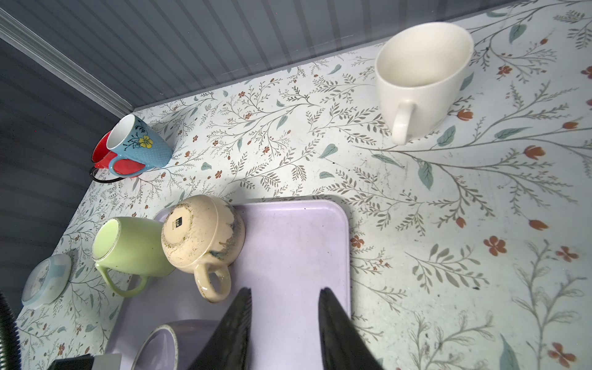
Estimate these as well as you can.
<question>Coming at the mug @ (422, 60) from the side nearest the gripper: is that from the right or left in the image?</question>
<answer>Left.</answer>
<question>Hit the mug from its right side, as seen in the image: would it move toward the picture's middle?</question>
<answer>Yes.</answer>
